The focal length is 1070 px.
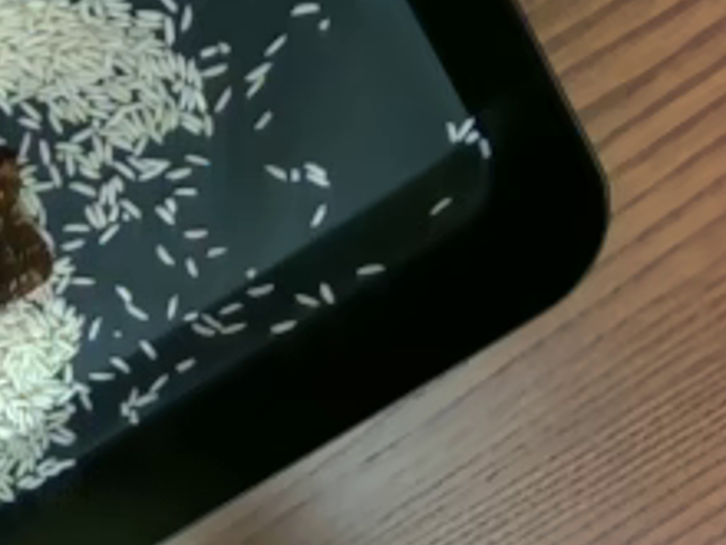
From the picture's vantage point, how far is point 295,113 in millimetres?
275

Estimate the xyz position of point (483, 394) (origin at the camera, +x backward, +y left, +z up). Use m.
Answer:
(-0.328, -0.032, -0.035)

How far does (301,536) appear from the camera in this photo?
328 mm

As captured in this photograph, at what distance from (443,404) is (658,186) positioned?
0.083 metres

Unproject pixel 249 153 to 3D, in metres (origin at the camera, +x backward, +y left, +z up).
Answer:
(-0.275, 0.029, 0.030)

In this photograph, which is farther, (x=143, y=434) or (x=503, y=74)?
(x=143, y=434)

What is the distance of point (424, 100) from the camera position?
28.6cm

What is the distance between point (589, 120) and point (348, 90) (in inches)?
2.67

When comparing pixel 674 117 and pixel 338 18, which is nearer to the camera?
pixel 338 18

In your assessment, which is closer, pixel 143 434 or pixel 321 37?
pixel 321 37

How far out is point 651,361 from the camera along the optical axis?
34.1cm

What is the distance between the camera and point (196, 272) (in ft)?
0.925

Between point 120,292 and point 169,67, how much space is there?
0.060 meters

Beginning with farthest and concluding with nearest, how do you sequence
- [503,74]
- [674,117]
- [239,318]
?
[674,117]
[239,318]
[503,74]

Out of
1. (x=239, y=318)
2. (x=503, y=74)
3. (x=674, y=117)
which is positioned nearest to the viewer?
(x=503, y=74)

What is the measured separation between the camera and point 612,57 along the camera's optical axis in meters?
0.301

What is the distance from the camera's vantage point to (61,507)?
289 millimetres

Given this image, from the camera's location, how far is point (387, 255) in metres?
0.299

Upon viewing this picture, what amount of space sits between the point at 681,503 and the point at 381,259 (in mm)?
134

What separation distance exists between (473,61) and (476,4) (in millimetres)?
25

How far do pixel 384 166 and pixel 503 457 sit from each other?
0.102 meters

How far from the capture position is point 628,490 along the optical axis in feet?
1.169

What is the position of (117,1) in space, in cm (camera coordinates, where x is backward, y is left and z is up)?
(-25.0, 5.8, 6.5)
